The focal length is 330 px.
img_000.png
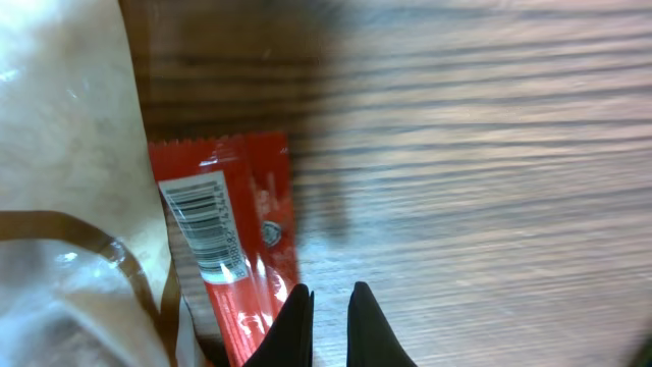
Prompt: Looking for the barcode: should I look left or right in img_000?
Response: Left

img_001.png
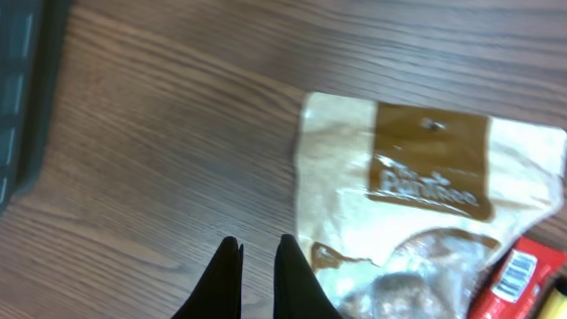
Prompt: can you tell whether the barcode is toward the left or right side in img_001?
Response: Right

